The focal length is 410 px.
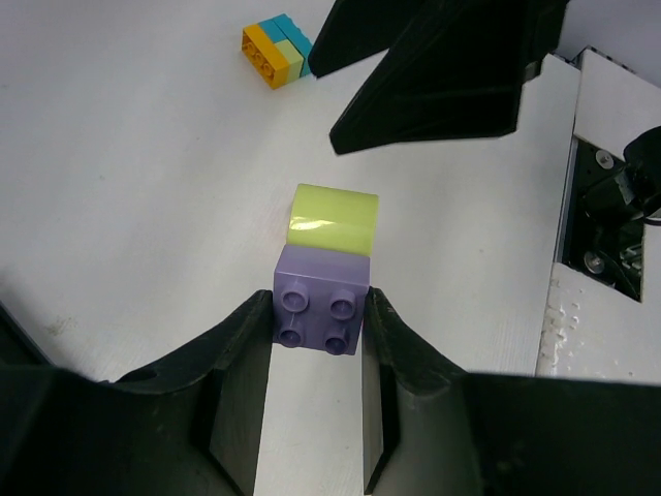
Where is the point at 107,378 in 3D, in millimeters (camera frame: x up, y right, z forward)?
(-101, -177, 325)

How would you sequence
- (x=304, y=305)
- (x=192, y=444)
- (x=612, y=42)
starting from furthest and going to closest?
(x=612, y=42)
(x=304, y=305)
(x=192, y=444)

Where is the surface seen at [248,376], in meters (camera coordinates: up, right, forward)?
(-0.032, -0.020, 0.105)

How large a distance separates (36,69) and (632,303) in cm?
70.7

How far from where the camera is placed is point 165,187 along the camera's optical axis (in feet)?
1.27

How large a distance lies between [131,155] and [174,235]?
3.63 inches

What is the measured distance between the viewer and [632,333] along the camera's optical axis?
472mm

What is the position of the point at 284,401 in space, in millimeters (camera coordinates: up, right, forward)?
(-129, -37, 353)

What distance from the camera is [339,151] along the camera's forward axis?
17.7 cm

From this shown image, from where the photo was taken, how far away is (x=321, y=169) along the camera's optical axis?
436 mm

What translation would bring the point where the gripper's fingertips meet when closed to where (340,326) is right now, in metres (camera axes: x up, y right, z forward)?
(-0.007, 0.010, -0.013)

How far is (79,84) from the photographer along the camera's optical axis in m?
0.40

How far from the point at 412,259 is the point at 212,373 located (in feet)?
1.22

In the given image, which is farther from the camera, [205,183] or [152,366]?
[205,183]

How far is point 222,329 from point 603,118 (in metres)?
0.68

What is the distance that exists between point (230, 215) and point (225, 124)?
4.11 inches

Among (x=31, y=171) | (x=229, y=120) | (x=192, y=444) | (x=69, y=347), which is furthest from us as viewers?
(x=229, y=120)

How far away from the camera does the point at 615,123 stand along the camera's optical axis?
58.5cm

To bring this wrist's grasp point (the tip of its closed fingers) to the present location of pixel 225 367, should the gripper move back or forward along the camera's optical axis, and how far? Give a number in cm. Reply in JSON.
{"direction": "back", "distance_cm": 6.7}

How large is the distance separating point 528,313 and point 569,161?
0.773ft

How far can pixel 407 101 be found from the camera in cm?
16.1

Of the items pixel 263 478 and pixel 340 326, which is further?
pixel 263 478

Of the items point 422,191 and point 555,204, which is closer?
point 422,191

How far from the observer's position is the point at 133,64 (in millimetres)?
421

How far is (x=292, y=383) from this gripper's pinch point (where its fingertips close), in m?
0.23

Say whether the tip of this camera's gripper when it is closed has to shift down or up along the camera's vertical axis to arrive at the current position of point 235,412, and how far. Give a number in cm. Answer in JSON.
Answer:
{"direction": "down", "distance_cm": 1.9}

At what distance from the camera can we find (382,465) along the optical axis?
0.08m
